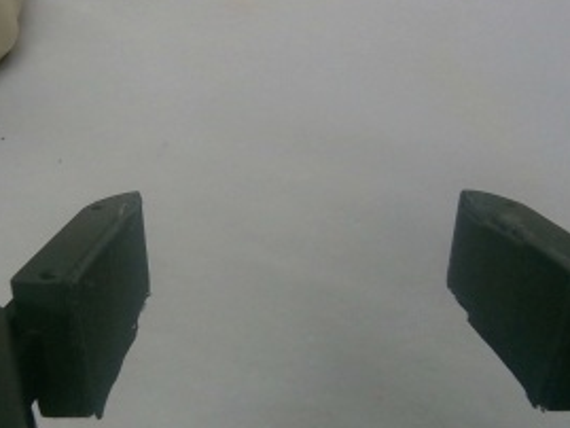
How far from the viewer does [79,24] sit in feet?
0.745

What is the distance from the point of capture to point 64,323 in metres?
0.069

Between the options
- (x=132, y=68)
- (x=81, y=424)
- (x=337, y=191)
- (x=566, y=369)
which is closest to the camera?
(x=566, y=369)

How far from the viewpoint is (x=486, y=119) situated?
0.189m

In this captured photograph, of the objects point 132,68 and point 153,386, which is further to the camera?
point 132,68

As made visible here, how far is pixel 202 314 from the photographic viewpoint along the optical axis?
148mm

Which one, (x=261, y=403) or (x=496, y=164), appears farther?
(x=496, y=164)

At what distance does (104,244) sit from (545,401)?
3.12 inches

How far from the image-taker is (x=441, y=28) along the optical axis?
0.218 metres

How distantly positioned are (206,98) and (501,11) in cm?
14.6

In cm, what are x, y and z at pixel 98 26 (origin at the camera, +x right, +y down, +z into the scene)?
(-9.3, -9.3, 22.6)

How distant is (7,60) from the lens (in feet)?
0.705

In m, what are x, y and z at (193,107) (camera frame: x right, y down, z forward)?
(-0.039, -0.046, 0.196)

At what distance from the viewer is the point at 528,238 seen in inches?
3.12

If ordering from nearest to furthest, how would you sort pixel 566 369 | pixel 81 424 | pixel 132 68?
pixel 566 369, pixel 81 424, pixel 132 68

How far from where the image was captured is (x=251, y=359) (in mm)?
140

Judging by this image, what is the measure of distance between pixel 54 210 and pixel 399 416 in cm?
13.9

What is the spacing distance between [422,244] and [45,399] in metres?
0.125

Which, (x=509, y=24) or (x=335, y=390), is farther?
(x=509, y=24)

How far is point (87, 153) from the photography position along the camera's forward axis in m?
0.184

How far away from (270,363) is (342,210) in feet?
0.197

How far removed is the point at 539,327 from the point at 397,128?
0.123m

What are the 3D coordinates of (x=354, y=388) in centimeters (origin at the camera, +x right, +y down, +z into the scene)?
(2.1, 5.2, 13.5)
